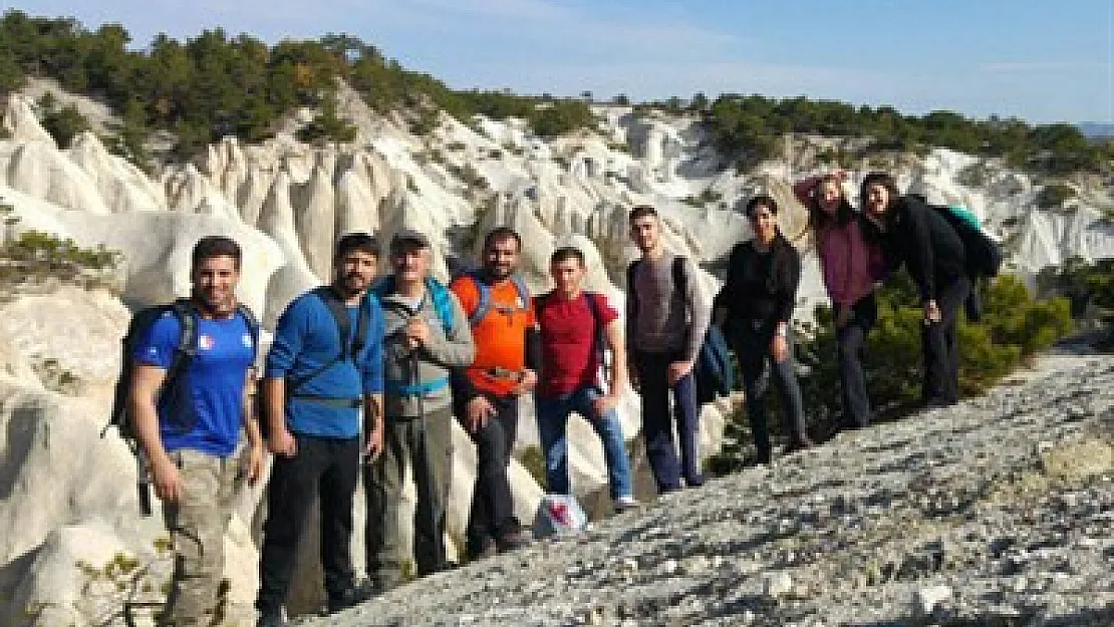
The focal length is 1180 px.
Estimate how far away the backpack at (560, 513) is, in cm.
784.8
